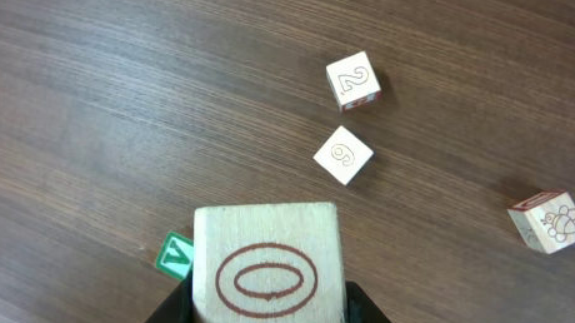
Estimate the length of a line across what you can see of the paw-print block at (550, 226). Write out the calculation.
Real size ≈ 3.7 cm
Opposite edges: (536, 194), (561, 248)
Apparent size = √((561 − 536)² + (248 − 194)²) = 60 px
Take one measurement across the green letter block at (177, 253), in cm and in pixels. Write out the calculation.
Real size ≈ 2.8 cm
Opposite edges: (168, 273), (185, 238)
Apparent size = √((185 − 168)² + (273 − 238)²) = 39 px
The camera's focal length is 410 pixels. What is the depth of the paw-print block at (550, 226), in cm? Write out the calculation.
Depth = focal length × real size ÷ apparent size = 410 × 3.7 ÷ 60 = 25.3 cm
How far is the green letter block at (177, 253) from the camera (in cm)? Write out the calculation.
Depth = focal length × real size ÷ apparent size = 410 × 2.8 ÷ 39 = 29.4 cm
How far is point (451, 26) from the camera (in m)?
0.302
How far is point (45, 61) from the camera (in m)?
0.353
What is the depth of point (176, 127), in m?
0.330
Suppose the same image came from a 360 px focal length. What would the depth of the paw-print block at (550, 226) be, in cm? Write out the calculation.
Depth = focal length × real size ÷ apparent size = 360 × 3.7 ÷ 60 = 22.2 cm
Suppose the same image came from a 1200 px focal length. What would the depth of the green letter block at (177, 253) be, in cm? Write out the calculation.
Depth = focal length × real size ÷ apparent size = 1200 × 2.8 ÷ 39 = 86.2 cm
